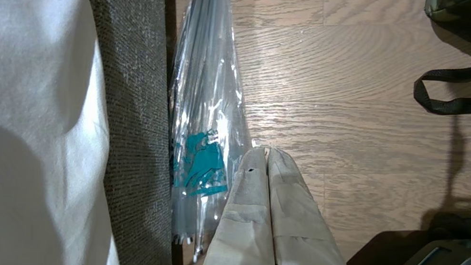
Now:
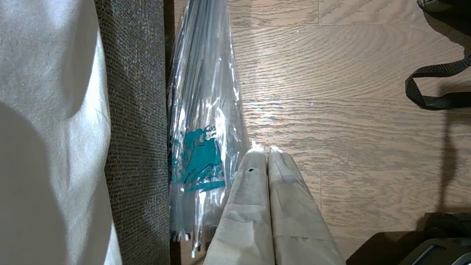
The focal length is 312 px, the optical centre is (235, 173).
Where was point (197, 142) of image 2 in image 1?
[199, 146]
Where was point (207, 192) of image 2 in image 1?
[209, 196]
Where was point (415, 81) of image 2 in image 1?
[424, 84]
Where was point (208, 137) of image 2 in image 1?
[210, 140]
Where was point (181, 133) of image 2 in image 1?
[183, 136]
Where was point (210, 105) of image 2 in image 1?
[212, 108]
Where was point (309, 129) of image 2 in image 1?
[313, 132]
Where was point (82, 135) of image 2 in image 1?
[79, 150]
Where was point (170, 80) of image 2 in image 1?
[172, 82]
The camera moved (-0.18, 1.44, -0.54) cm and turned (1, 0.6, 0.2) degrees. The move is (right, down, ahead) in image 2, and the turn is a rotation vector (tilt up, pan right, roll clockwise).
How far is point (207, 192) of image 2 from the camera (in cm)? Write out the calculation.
In image 1: (209, 196)
Lens distortion: small
Corrected for the turn = (209, 196) rotated by (-1, -0.6, -0.2) degrees = (206, 202)
Shift in y = 202 - 192 = 10 px
Pixels from centre = 202 - 173 = 29 px
Depth = (focal length * move down - pixels from centre * move ahead) / shift = (312 * 1.44 - 29 * (-0.54)) / 10 = (449.28 - (-15.66)) / 10 = 464.94 / 10 = 46.5 cm
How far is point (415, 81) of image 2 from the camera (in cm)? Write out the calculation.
In image 1: (424, 84)
Lens distortion: small
Corrected for the turn = (424, 84) rotated by (-1, -0.6, -0.2) degrees = (418, 90)
Shift in y = 90 - 81 = 9 px, too small to triangulate
Depth ~ 53.9 cm
